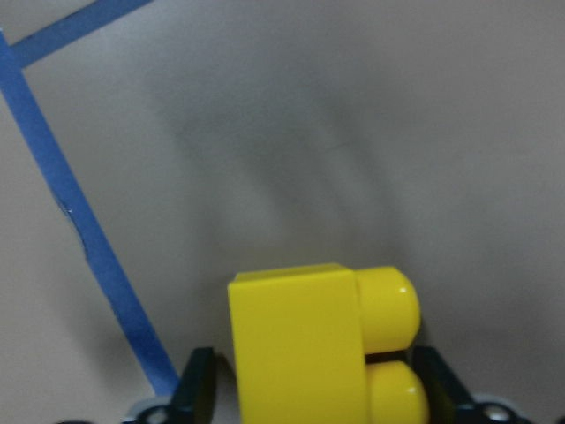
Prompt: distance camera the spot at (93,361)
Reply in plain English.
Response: Along the camera's viewing axis, the spot at (93,361) is 15.7 cm out.

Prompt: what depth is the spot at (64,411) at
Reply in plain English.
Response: Relative to the camera, the spot at (64,411) sits at a depth of 15.6 cm.

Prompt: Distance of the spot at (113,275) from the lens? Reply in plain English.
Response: Seen from the camera, the spot at (113,275) lies at a depth of 15.7 cm.

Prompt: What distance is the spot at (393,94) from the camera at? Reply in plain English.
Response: From the viewpoint of this photo, the spot at (393,94) is 15.9 cm away.

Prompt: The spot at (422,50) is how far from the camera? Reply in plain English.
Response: Seen from the camera, the spot at (422,50) lies at a depth of 16.0 cm.

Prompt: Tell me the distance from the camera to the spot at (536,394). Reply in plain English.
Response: The spot at (536,394) has a depth from the camera of 15.5 cm.

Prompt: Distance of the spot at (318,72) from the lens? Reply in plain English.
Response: The z-distance from the camera to the spot at (318,72) is 15.9 cm.

